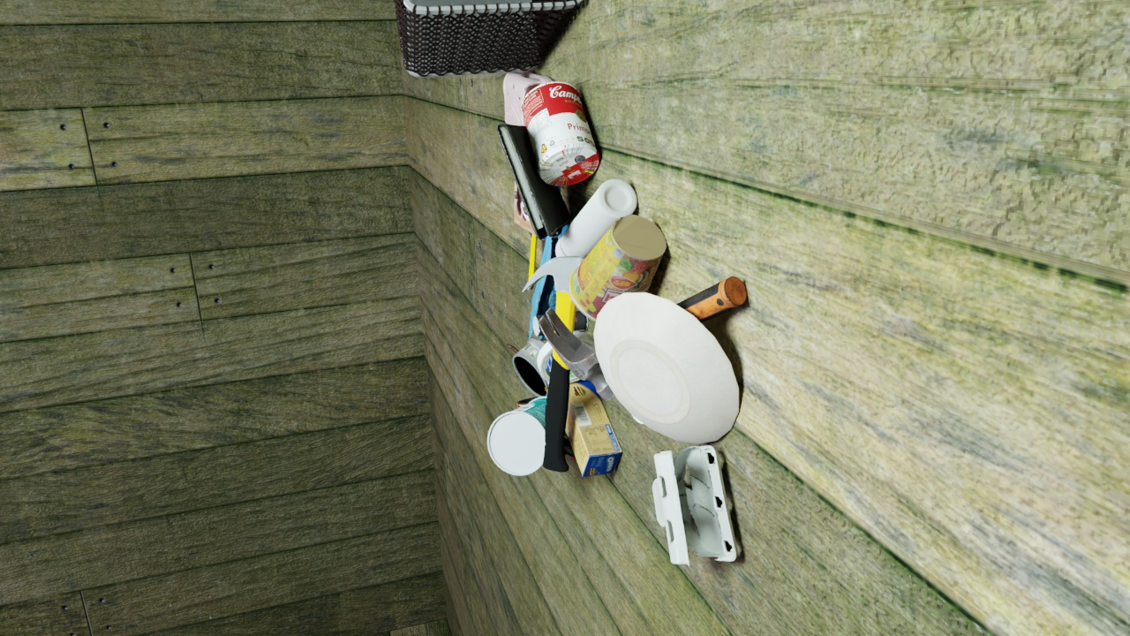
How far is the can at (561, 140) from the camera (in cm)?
113.2
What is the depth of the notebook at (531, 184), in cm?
115.9
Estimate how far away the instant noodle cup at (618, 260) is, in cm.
97.4
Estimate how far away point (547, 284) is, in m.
1.316
